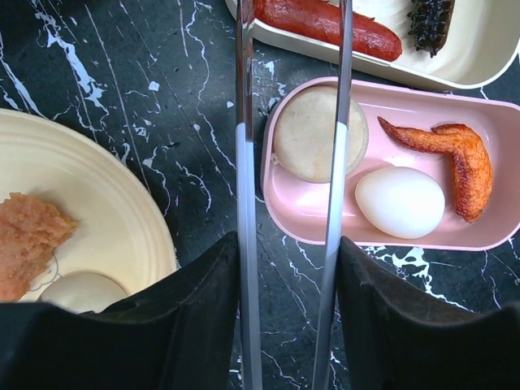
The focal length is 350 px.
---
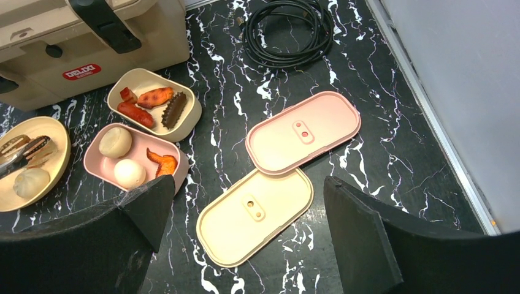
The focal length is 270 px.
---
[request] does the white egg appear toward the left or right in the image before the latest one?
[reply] Right
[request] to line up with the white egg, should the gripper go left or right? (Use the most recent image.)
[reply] Left
